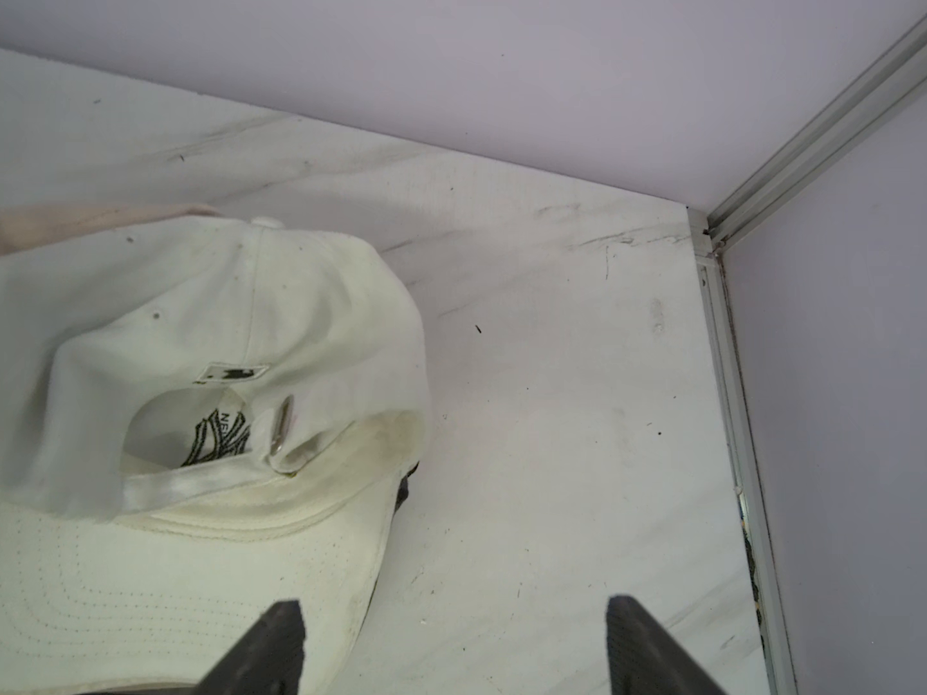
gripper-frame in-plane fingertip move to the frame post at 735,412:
28 cm to the right / 14 cm down
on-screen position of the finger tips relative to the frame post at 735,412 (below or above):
below
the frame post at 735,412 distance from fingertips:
44 cm
